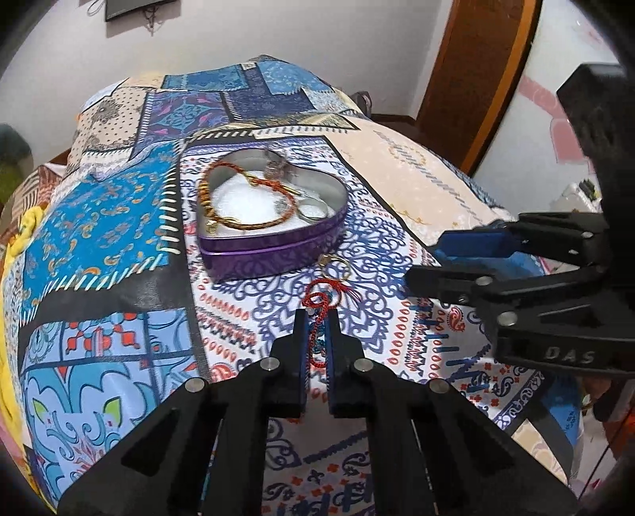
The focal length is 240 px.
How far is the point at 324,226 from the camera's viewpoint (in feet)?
0.450

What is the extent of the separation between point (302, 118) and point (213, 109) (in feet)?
0.795

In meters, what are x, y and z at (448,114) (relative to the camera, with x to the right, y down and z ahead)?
(1.017, -1.101, 1.472)

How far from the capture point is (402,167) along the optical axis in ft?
0.873

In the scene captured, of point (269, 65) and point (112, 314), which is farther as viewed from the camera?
point (269, 65)

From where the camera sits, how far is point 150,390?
0.089m

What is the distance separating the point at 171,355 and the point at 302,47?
1.618m

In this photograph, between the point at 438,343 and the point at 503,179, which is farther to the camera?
the point at 503,179

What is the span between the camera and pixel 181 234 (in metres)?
0.155

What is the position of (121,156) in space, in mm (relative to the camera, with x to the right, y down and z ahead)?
(-352, -177, 303)

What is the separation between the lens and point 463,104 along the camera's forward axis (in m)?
1.308

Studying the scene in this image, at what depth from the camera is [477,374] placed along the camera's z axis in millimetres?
100

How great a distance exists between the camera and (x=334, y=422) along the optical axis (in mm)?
93

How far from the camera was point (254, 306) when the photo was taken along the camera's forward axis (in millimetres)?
128

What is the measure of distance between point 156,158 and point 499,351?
368 millimetres

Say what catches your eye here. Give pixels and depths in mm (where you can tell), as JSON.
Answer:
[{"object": "purple heart-shaped tin", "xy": [274, 250], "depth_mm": 127}, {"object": "red cord bracelet", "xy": [318, 337]}, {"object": "gold ring", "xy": [337, 268]}, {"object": "orange braided bracelet", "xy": [254, 224]}]

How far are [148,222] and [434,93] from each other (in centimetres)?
217.8

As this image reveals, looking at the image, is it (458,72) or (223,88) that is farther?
(458,72)
